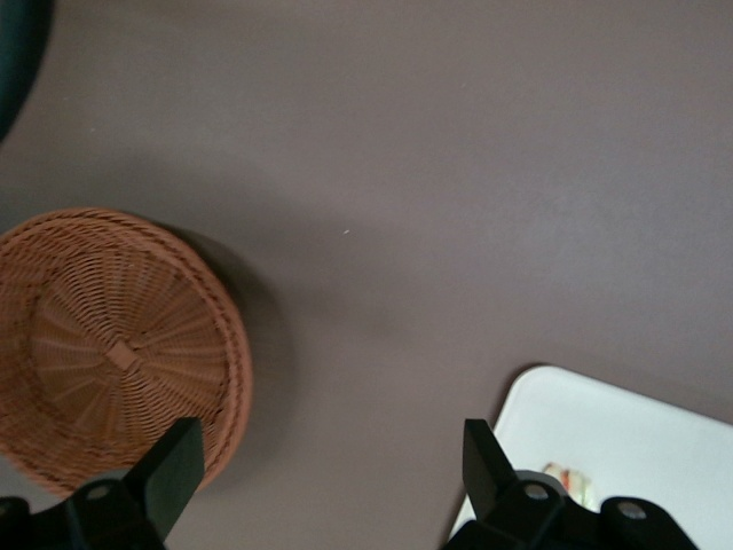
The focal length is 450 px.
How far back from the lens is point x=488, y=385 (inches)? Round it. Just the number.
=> 17
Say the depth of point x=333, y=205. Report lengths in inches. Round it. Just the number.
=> 16
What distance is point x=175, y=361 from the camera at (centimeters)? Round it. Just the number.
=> 44
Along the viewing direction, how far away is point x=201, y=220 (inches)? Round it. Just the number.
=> 17
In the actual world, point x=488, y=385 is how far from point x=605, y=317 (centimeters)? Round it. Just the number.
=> 12
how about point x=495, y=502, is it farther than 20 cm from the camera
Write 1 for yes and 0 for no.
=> 0
